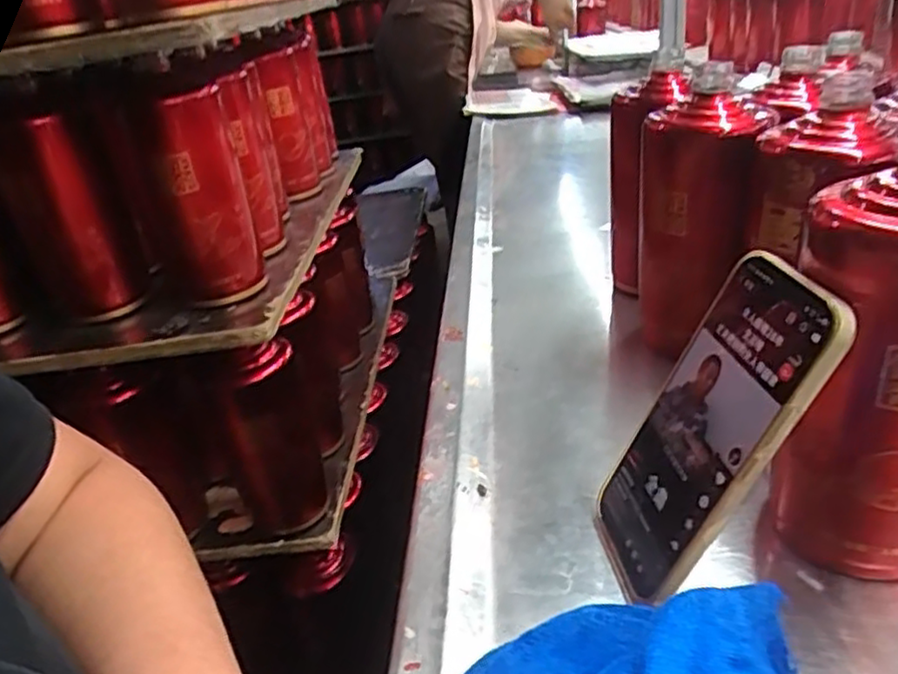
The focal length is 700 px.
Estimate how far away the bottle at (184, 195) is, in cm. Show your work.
Edge pixels: (166, 97), (226, 305)
Actual size across the view ≈ 17.2 cm
Size in the image = √((226 - 166)² + (305 - 97)²) = 216 px
Depth = focal length · actual size / size in the image = 700 · 17.2 / 216 = 55.7 cm
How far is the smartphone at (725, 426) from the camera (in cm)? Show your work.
Edge pixels: (828, 290), (620, 589)
Actual size across the view ≈ 16.6 cm
Size in the image = √((828 - 620)² + (589 - 290)²) = 364 px
Depth = focal length · actual size / size in the image = 700 · 16.6 / 364 = 31.9 cm
